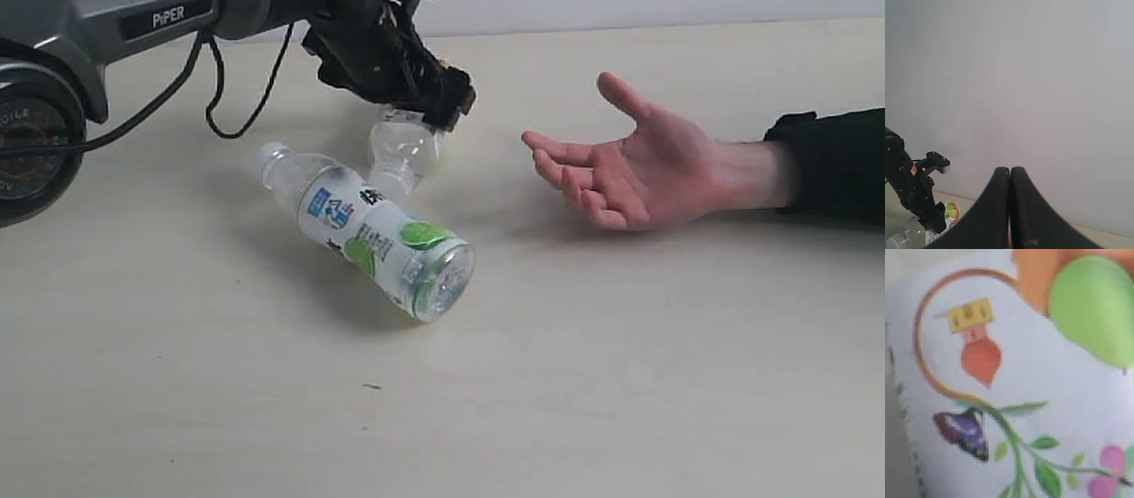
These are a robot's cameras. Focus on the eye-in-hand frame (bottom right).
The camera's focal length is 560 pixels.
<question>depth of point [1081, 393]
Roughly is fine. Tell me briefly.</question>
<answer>Estimated at 90 mm.</answer>
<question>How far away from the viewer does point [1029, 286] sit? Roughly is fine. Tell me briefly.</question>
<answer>Approximately 93 mm.</answer>
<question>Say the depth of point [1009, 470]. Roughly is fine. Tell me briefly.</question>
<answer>About 90 mm from the camera.</answer>
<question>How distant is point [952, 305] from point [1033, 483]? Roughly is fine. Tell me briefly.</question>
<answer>approx 32 mm</answer>
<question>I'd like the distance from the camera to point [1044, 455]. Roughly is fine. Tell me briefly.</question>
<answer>Somewhere near 89 mm.</answer>
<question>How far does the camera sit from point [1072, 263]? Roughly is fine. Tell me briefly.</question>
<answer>I'd say 94 mm.</answer>
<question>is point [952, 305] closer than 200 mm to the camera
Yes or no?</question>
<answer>Yes.</answer>
